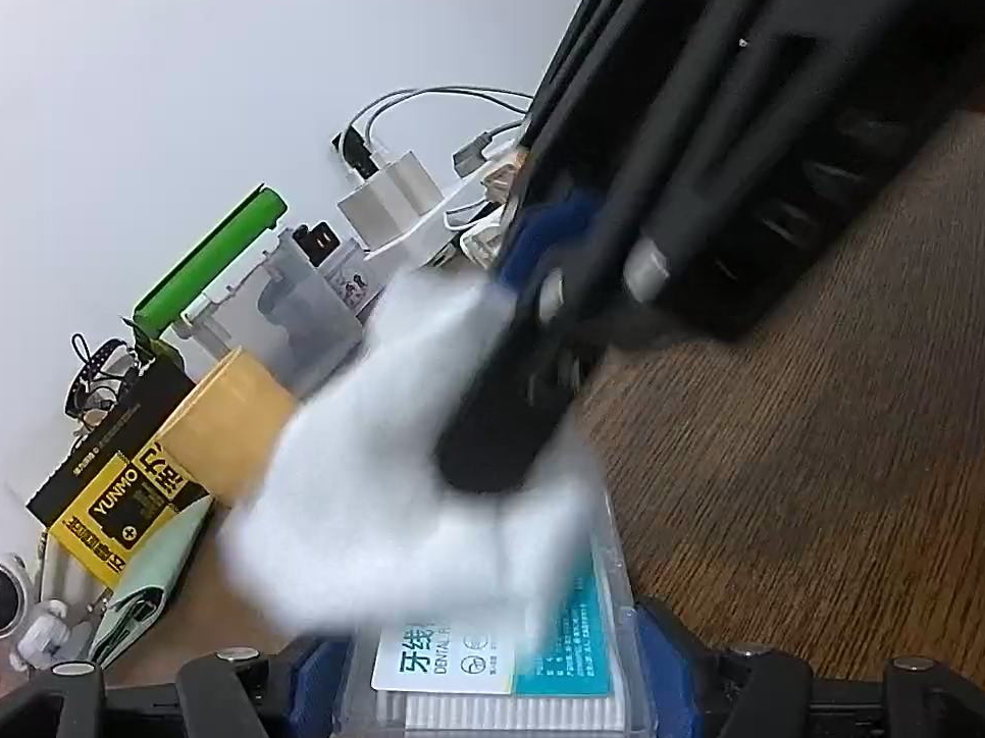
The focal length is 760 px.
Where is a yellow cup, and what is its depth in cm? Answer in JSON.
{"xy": [226, 424], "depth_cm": 49.2}
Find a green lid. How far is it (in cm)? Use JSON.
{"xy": [211, 261], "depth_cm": 57.3}
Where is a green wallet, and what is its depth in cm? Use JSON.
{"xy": [151, 592], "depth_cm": 46.6}
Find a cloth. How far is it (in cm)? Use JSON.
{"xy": [396, 517], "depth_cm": 13.9}
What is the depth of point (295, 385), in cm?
61.8
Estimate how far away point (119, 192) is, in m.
0.69
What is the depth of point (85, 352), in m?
0.68
